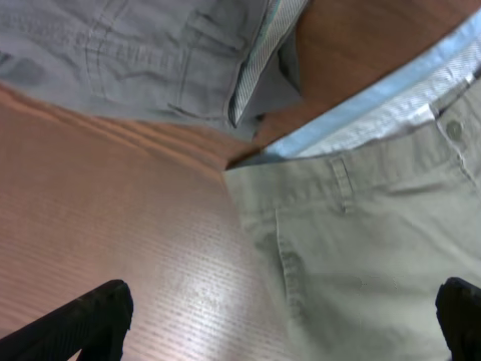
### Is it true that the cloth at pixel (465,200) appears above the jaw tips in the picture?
Yes.

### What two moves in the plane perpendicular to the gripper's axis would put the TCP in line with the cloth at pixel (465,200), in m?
Shift 0.168 m to the right and 0.077 m down.

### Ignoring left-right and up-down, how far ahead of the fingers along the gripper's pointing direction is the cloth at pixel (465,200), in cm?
19.4 cm more.

